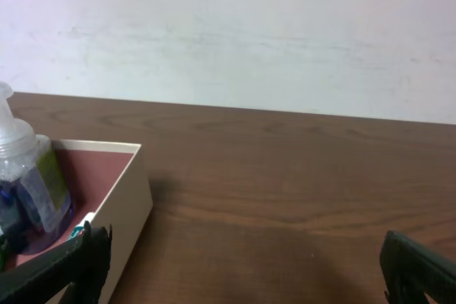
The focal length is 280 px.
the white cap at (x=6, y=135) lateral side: left
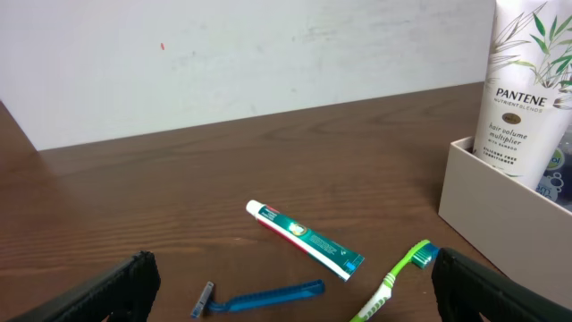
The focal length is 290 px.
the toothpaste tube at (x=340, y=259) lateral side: right
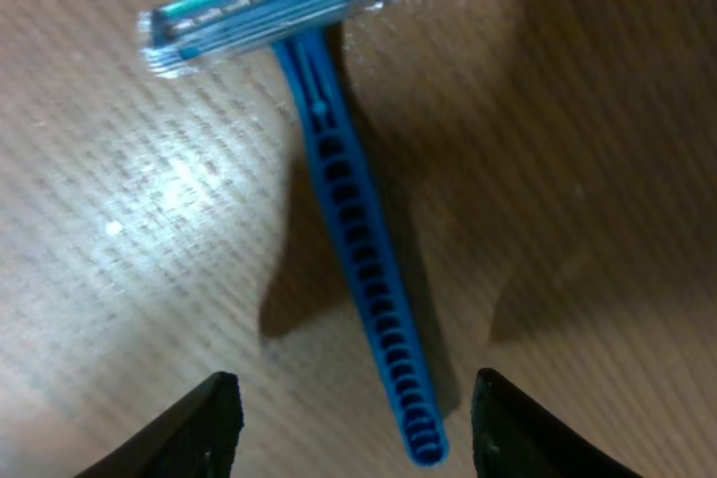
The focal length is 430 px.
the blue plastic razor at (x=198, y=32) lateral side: left
